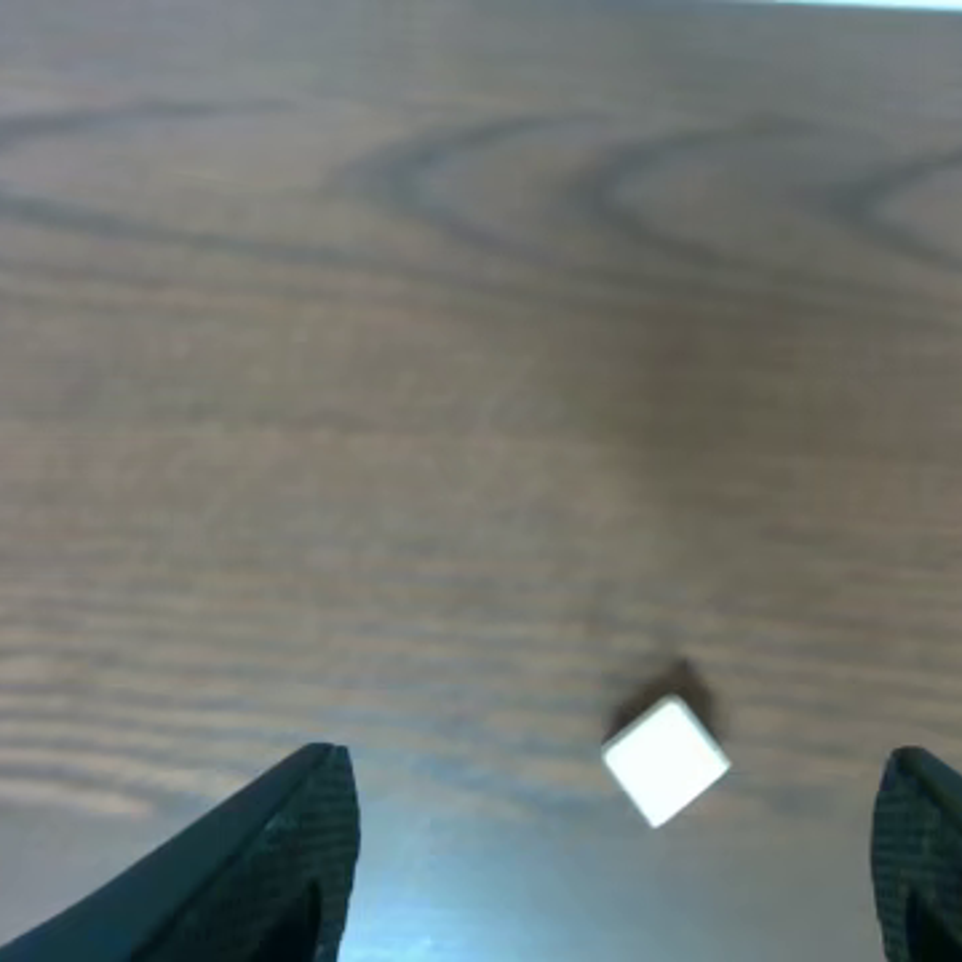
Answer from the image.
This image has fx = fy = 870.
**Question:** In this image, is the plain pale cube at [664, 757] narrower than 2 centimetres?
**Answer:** no

